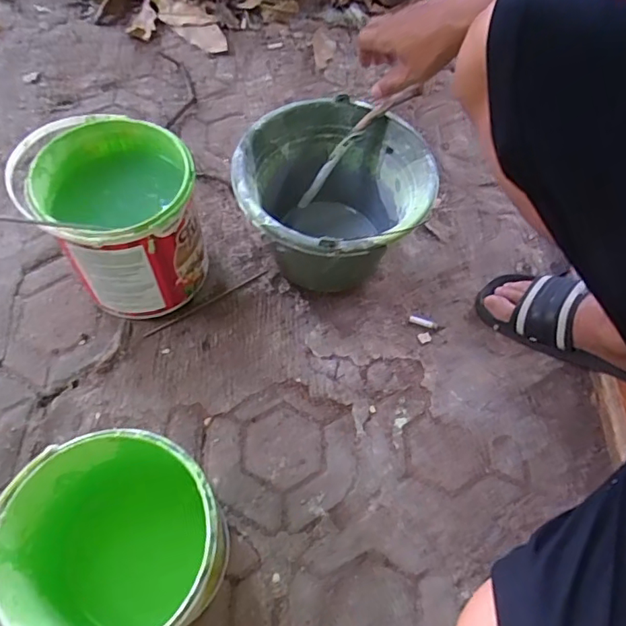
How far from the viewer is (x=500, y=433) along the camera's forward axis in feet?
2.187

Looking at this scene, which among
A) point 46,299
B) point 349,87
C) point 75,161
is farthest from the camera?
point 349,87

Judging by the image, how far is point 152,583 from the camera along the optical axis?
604 millimetres

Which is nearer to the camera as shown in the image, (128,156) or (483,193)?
(128,156)

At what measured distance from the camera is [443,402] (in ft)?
2.235

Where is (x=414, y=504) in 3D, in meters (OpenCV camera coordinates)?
(0.122, 0.229, 0.628)

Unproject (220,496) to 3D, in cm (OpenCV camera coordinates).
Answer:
(-11.0, 21.8, 62.4)

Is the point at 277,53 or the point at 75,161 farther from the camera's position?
the point at 277,53

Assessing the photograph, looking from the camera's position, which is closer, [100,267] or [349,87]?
[100,267]

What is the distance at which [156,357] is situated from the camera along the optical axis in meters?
0.704

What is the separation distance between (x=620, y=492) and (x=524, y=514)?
0.927 feet

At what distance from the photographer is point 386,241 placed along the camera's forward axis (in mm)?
592

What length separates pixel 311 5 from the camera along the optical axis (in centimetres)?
102.5

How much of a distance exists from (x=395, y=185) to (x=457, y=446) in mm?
354

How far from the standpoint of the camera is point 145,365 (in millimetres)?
698

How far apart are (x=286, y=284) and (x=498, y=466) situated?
0.370m

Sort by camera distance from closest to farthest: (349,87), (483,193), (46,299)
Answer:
(46,299)
(483,193)
(349,87)

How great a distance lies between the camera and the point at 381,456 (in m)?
0.654

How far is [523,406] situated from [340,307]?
27.5 centimetres

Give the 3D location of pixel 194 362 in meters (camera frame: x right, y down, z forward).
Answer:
(-0.159, 0.066, 0.704)

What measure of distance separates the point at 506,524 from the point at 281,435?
0.286m

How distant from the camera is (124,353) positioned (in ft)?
2.299

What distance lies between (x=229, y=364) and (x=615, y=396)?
1.638 feet
